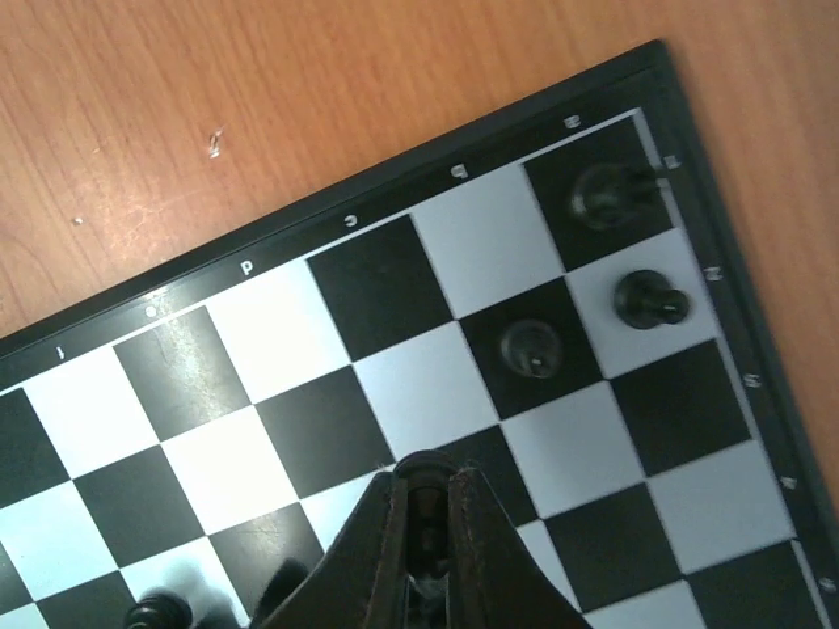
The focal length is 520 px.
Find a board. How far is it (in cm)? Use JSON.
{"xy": [202, 418], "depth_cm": 14.9}
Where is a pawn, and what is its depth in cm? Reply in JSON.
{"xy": [648, 302], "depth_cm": 12.4}
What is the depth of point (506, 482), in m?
0.146
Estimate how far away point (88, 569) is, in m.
0.158
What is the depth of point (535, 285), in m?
0.138
